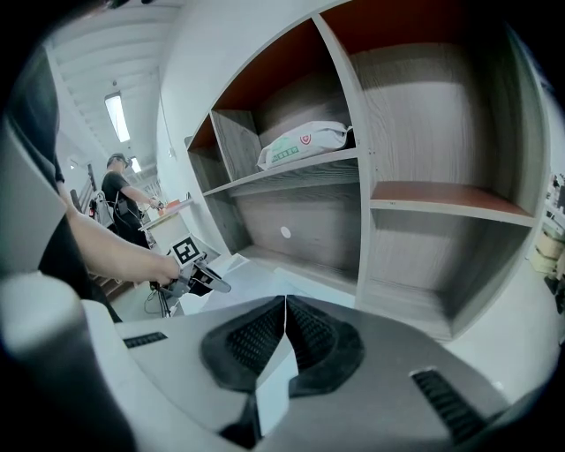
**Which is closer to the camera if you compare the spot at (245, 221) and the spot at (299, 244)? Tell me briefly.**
The spot at (299, 244) is closer.

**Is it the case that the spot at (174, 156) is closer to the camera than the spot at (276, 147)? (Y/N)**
N

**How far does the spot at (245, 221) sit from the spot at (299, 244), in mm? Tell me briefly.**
~328 mm

